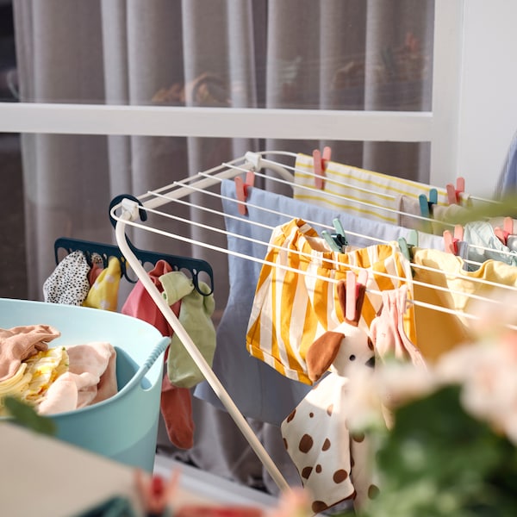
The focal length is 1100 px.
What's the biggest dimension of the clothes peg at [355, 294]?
Probably 8 cm.
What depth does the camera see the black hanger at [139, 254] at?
Depth: 189 cm.
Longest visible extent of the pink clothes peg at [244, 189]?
Probably 7 cm.
